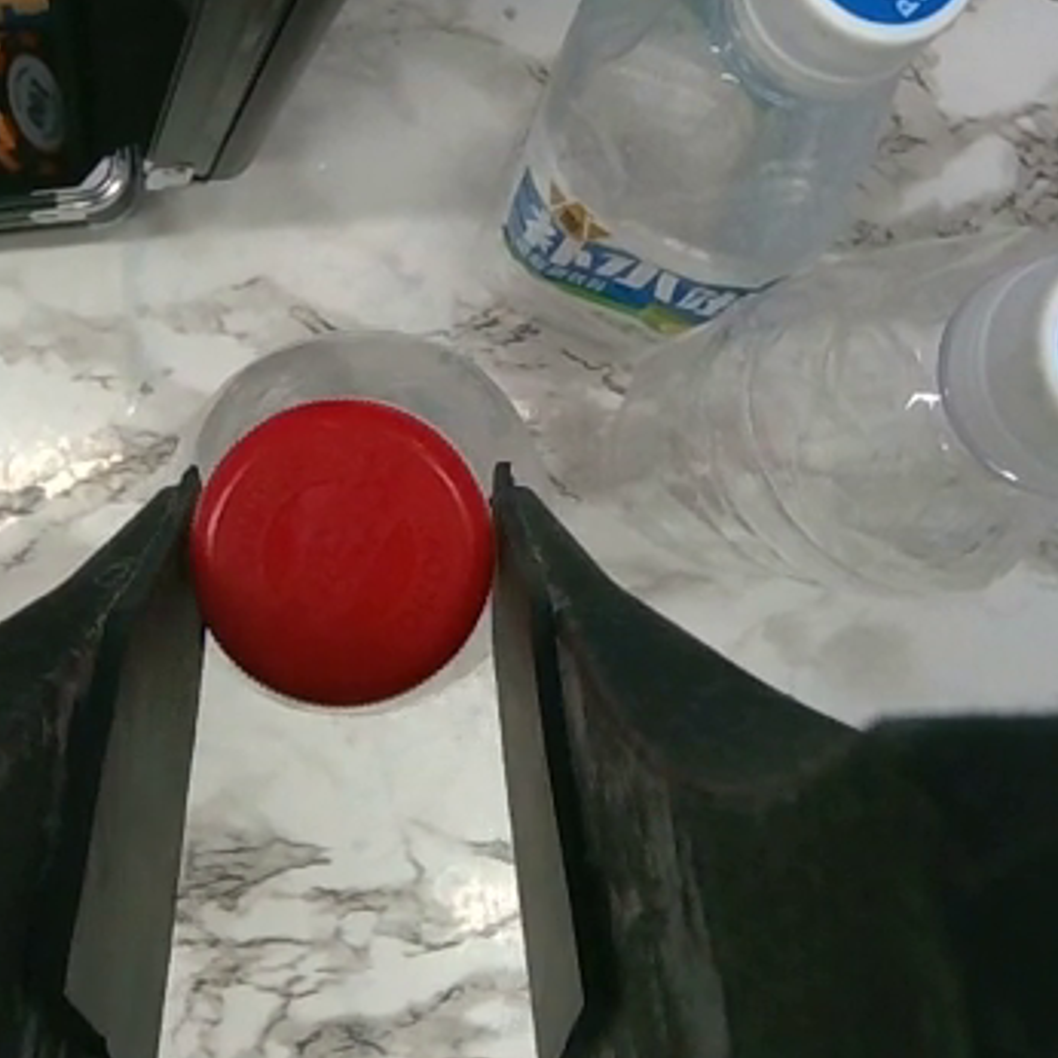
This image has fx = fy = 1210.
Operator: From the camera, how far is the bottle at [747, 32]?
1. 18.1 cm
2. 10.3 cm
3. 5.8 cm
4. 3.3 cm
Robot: 1
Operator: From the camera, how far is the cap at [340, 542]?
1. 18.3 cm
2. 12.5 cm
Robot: 2
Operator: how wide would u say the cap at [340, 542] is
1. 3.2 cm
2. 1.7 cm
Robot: 1
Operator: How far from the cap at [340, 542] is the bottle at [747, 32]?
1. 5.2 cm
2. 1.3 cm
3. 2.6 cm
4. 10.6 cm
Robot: 4
